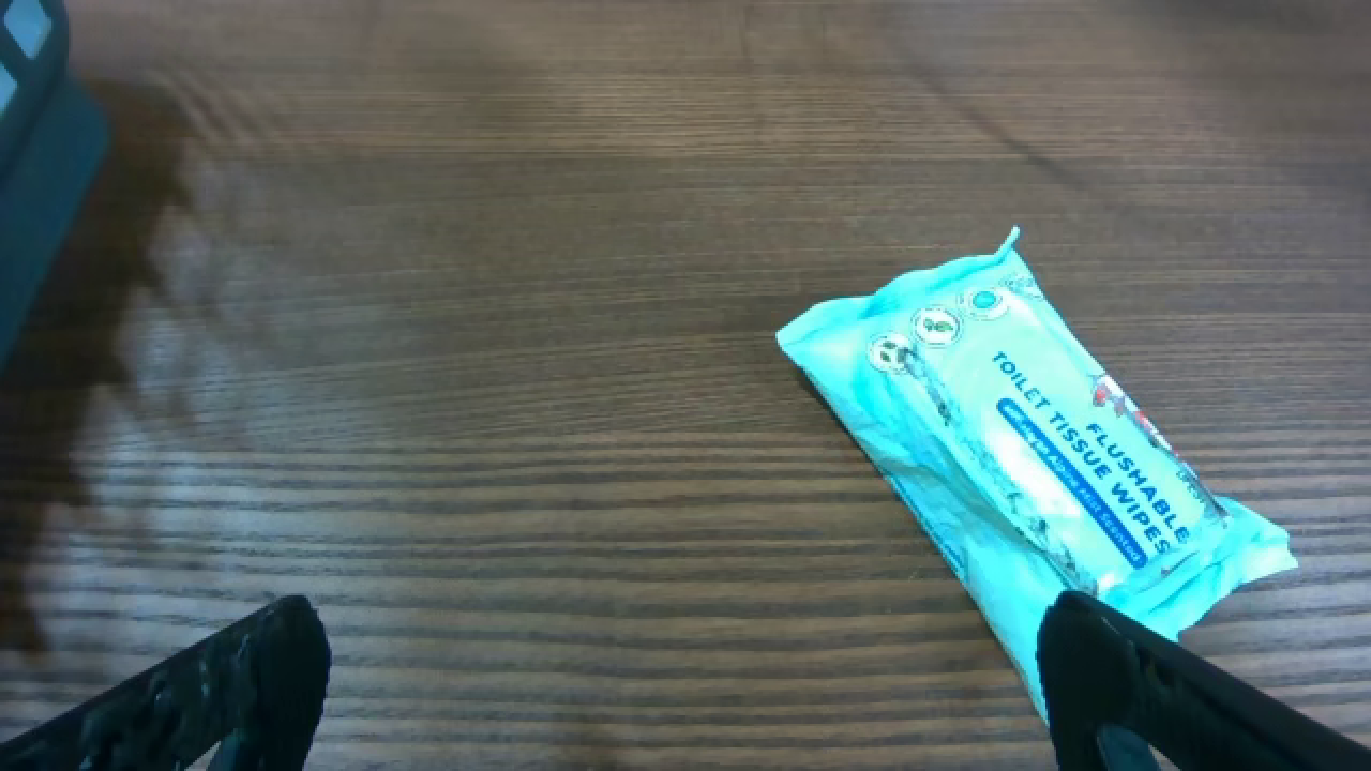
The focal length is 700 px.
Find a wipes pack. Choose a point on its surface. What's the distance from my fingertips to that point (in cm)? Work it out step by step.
Where the fingertips would meet: pixel (680, 633), depth ~ 9.5 cm
Wipes pack: pixel (1044, 482), depth ~ 17.4 cm
Ahead = object depth - fingertip depth = 17.4 - 9.5 = 7.9 cm
Right of the fingertips ~ 9.1 cm
Down from the fingertips ~ -1.0 cm
Straight-line distance = sqrt(ahead**2 + right**2 + down**2) = sqrt(7.9**2 + 9.1**2 + (-1.0)**2) = 12.1 cm
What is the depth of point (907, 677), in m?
0.19
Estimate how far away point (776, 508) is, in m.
0.21
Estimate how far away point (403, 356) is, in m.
0.22
